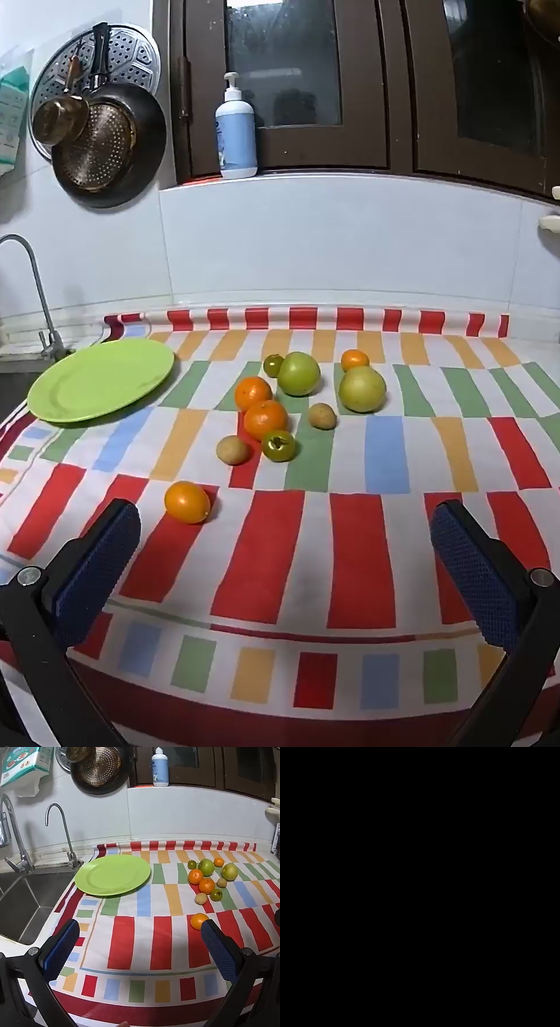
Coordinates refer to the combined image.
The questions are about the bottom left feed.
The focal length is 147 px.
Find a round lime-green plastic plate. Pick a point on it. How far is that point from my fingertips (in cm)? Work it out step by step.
Where the fingertips would meet: at (139, 916), depth ≈ 13.1 cm
Round lime-green plastic plate: at (112, 875), depth ≈ 43.0 cm
Forward = object depth − fingertip depth = 43.0 − 13.1 = 29.9 cm
Right of the fingertips ≈ -8.1 cm
Down from the fingertips ≈ -4.4 cm
Total distance = √(forward² + right² + down²) = √(29.9² + (-8.1)² + (-4.4)²) = 31.3 cm
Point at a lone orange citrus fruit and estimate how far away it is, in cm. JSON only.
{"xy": [198, 921], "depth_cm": 24.6}
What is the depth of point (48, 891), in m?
0.571
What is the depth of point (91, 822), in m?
0.538
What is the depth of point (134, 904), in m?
0.327
